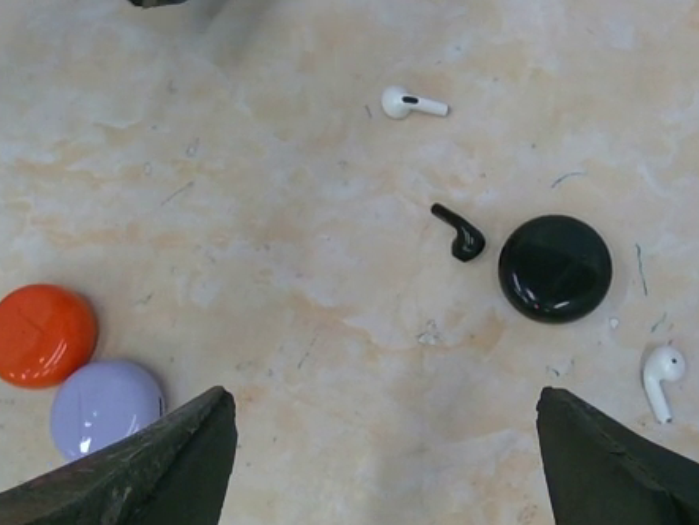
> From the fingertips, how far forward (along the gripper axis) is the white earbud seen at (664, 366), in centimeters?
I'd say 7.4 centimeters.
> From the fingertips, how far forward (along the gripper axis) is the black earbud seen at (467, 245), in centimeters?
I'd say 12.5 centimeters.
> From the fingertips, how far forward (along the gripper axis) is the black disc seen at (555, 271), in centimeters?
I'd say 10.5 centimeters.
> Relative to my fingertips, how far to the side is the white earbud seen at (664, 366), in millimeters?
For the white earbud seen at (664, 366): 116 millimeters right.
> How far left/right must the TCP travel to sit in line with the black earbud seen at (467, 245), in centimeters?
Approximately 3.2 centimeters right.
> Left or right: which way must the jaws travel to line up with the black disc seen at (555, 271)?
Right.
